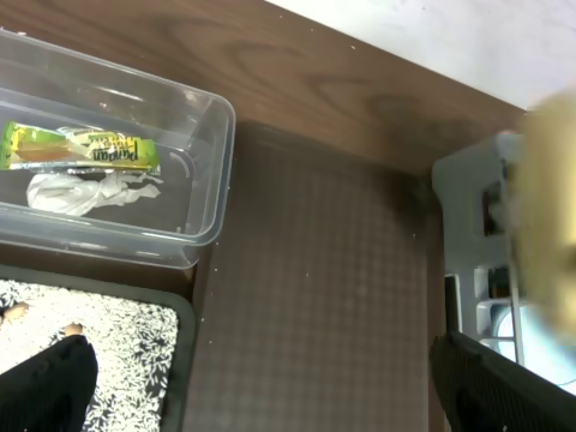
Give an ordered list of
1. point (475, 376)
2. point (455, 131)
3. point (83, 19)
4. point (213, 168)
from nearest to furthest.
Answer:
point (475, 376) < point (213, 168) < point (83, 19) < point (455, 131)

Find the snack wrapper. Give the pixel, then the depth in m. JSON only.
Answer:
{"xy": [79, 151], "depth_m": 0.343}

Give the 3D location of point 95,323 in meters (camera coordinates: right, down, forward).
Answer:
(-0.169, 0.094, 0.329)

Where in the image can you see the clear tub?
(216, 156)

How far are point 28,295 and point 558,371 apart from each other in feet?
1.659

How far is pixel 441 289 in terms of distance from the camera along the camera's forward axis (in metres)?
0.492

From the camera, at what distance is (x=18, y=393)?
0.063 m

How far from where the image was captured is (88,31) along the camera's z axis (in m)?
0.405

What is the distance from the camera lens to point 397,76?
1.923 feet

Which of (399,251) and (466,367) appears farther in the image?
(399,251)

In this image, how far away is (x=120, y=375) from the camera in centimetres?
32.7

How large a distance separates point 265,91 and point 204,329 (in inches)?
11.36

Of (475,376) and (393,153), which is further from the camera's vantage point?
(393,153)

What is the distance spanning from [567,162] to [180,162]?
322mm

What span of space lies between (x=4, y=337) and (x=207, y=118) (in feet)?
0.828

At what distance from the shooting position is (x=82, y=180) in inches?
13.07

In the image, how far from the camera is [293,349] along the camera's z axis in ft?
1.309

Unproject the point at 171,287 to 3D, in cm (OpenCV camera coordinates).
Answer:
(-11.2, 6.8, 36.5)

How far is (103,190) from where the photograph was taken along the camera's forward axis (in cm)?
33.8
